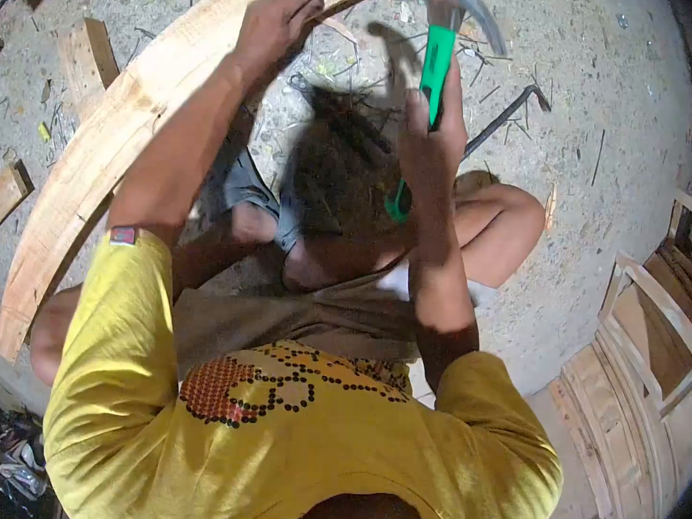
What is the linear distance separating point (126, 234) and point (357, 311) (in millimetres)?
343

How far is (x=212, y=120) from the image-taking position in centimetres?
26.5

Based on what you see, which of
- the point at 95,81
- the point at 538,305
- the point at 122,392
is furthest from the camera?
the point at 538,305

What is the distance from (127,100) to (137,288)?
341 millimetres

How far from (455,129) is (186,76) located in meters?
0.370

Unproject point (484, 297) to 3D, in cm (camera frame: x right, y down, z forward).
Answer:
(43.1, 11.7, 82.0)

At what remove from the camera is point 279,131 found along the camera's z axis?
1.571 feet

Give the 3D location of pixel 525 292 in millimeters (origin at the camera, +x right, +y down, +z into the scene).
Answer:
(607, 114, 839)

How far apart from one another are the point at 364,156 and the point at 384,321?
0.296m

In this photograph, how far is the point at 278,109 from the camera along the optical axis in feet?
1.495

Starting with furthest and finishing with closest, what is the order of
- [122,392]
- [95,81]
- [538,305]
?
[538,305] > [95,81] > [122,392]

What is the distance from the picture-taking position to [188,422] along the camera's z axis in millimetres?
165

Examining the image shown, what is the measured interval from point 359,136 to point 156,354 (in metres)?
0.474

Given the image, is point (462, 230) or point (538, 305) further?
point (538, 305)

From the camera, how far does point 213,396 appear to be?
8.20 inches

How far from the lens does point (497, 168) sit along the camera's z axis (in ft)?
1.942

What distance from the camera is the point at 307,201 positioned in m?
0.483

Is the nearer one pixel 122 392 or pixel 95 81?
pixel 122 392

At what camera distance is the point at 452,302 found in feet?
1.173

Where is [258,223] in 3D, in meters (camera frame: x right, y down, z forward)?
(-0.147, -0.060, 0.472)

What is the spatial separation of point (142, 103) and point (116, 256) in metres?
0.298

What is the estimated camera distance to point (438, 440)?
209 millimetres

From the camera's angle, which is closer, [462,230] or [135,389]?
[135,389]
